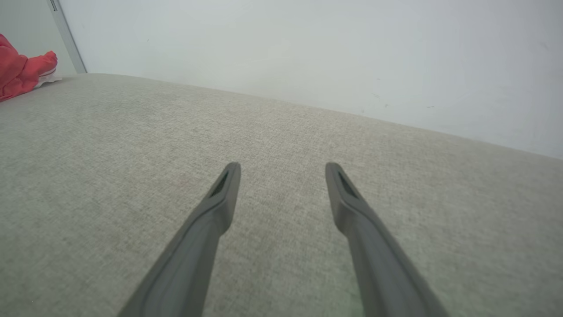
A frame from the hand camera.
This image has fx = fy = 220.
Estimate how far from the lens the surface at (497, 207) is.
5.2 in
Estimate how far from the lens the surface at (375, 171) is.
6.1 in
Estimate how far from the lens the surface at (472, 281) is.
3.6 in
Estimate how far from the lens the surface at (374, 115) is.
16.5 in
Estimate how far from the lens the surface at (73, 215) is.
4.5 in
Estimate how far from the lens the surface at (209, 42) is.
19.7 in
